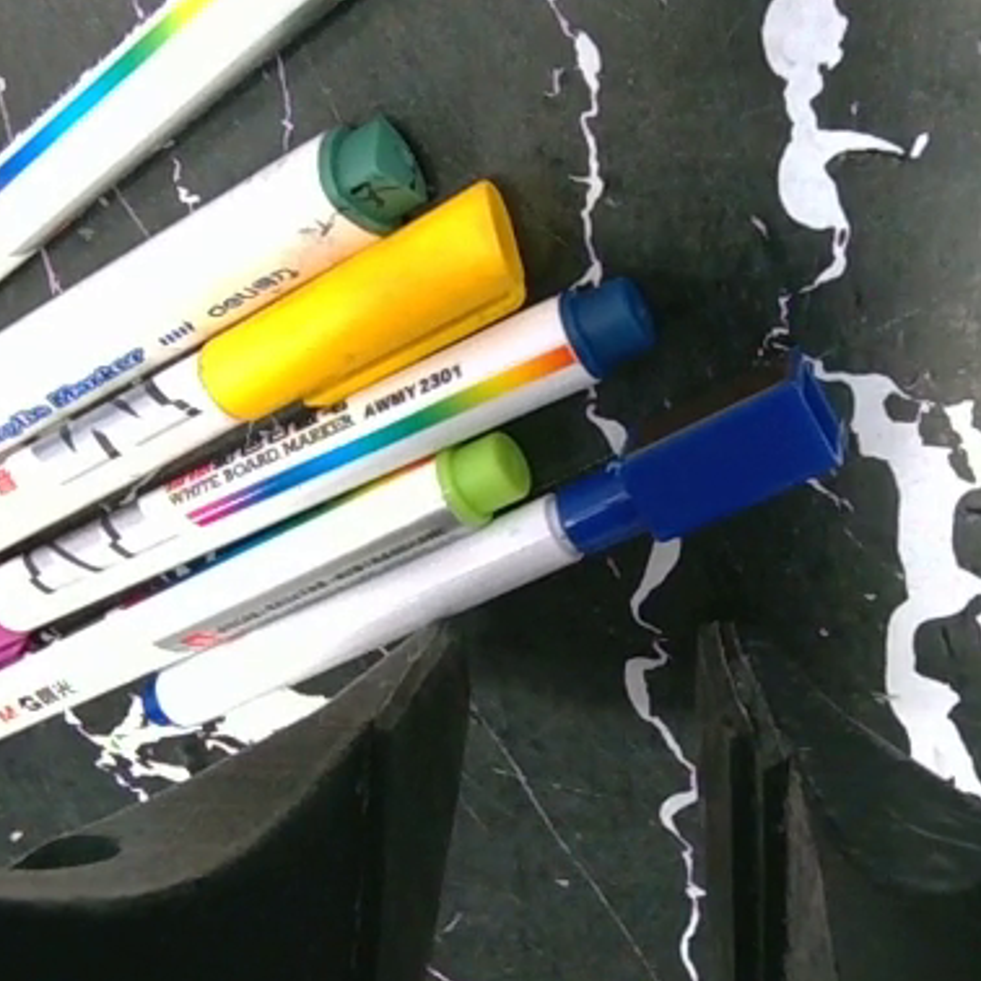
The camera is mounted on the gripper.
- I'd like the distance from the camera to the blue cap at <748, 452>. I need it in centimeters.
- Roughly 12.8 centimeters.
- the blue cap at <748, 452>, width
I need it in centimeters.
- Roughly 1.2 centimeters.
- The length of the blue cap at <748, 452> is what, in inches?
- Roughly 1.4 inches.
